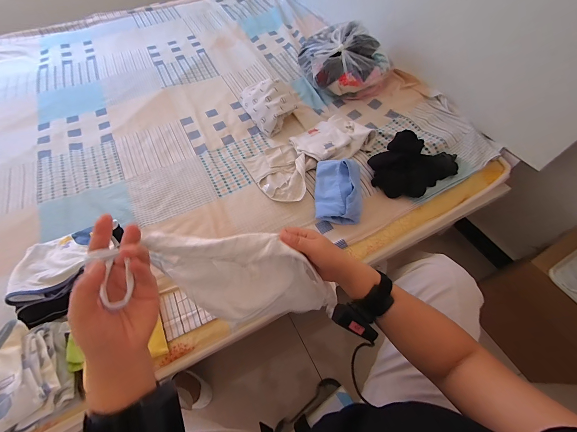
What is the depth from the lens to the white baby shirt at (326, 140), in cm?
74.7
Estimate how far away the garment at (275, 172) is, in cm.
70.1
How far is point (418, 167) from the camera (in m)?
0.635
